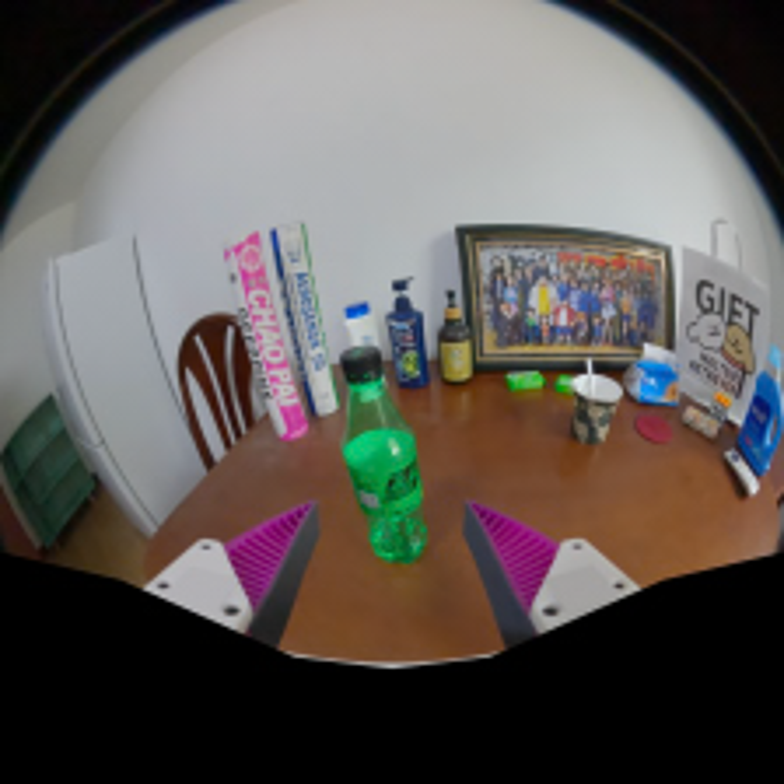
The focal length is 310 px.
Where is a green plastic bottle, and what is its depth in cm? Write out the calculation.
Location: (379, 449)
Edges: (344, 460), (414, 450)
Span in the image = √((414 − 344)² + (460 − 450)²) = 71 px
Physical span ≈ 5.7 cm
Distance from the camera = focal length × physical span ÷ span in the image = 310 × 5.7 ÷ 71 = 24.9 cm
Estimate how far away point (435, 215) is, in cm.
65.9
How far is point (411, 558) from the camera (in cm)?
30.9
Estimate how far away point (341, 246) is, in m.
0.742
